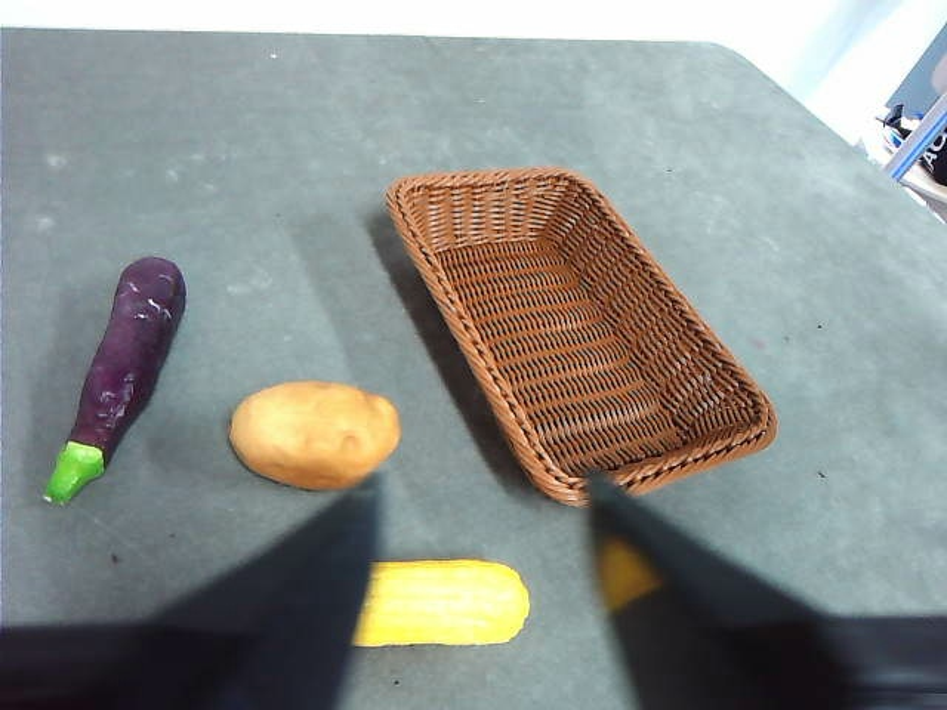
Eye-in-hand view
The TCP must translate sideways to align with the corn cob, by 22 mm left.
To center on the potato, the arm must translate left.
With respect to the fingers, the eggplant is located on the left.
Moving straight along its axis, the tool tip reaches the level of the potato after 208 mm.
